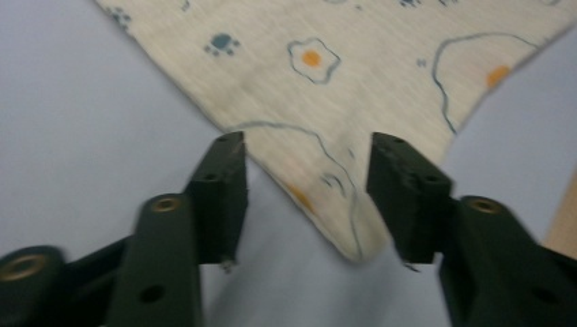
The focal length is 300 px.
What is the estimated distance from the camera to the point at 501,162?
0.457ft

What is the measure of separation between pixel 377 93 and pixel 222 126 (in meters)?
0.078

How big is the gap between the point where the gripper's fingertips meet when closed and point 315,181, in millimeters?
15

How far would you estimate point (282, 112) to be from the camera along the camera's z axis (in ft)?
0.455

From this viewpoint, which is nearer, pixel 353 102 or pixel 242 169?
pixel 242 169

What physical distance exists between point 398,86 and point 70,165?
155mm

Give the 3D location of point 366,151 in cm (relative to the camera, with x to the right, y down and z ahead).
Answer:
(3.5, -0.5, 13.4)

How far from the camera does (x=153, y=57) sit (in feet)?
0.482

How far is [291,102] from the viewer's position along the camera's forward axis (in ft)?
0.463

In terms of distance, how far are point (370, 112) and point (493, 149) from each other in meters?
0.062

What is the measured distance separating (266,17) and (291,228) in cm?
11.8

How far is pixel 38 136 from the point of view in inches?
4.93

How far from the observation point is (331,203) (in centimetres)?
12.2

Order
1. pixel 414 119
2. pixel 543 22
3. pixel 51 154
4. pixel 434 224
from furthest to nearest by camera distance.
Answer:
pixel 543 22
pixel 414 119
pixel 51 154
pixel 434 224

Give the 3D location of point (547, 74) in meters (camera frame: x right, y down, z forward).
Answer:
(0.150, -0.052, 0.170)

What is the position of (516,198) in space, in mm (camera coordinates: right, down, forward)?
(103, 16, 132)

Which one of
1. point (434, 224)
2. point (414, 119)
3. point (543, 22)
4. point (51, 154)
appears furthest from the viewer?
point (543, 22)

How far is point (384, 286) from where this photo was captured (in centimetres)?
11.0

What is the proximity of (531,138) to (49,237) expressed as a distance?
218mm

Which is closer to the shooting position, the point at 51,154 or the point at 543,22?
the point at 51,154

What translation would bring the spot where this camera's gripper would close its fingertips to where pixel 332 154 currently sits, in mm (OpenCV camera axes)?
(10, -6, 19)

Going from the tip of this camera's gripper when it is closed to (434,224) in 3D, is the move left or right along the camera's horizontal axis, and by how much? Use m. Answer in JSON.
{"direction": "right", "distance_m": 0.027}

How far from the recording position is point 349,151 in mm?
133

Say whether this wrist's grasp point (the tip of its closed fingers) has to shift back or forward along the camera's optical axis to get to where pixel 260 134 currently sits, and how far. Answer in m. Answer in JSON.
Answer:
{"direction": "forward", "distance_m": 0.021}

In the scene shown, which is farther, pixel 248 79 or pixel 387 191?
pixel 248 79

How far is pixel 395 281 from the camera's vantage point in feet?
0.367
